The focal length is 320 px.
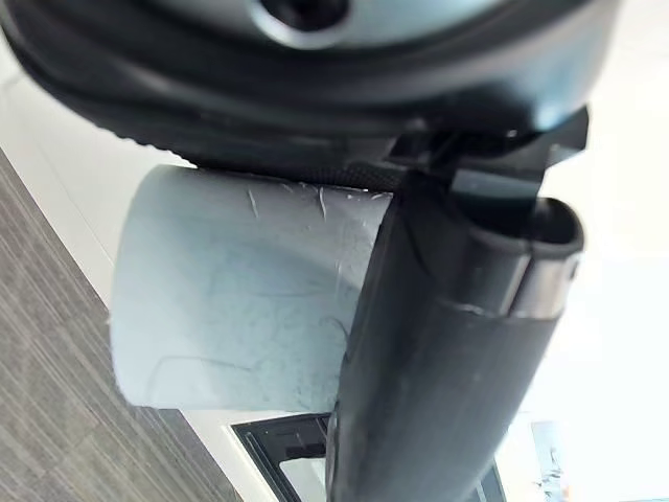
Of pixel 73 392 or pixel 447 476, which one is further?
pixel 73 392

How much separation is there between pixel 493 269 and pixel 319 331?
1.85 inches

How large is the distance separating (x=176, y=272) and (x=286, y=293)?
0.029m

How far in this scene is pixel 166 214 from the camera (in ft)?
0.269

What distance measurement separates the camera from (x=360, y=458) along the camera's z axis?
2.79 inches

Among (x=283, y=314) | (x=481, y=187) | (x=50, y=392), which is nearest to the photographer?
(x=481, y=187)

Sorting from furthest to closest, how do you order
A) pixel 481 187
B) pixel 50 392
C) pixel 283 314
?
pixel 50 392 → pixel 283 314 → pixel 481 187

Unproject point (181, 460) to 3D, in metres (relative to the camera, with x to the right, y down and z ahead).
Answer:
(-0.405, 0.476, 0.764)

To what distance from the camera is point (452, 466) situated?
6.5 centimetres

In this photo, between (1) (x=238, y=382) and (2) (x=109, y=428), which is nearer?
(1) (x=238, y=382)

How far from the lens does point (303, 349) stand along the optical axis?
8.1 centimetres

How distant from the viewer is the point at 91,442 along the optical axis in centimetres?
62.3

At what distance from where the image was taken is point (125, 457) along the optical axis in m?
0.667

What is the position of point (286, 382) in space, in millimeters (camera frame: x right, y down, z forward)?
(-16, 31, 82)

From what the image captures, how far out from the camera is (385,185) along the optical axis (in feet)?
0.263

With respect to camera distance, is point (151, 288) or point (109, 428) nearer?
point (151, 288)

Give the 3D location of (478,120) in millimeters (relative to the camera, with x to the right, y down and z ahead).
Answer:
(21, -23, 51)

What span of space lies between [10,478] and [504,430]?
2.636 ft

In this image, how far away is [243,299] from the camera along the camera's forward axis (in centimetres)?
8.0

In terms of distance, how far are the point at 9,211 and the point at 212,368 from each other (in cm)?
86.4

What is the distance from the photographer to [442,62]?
4.7cm

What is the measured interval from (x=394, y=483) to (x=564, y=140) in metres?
0.076
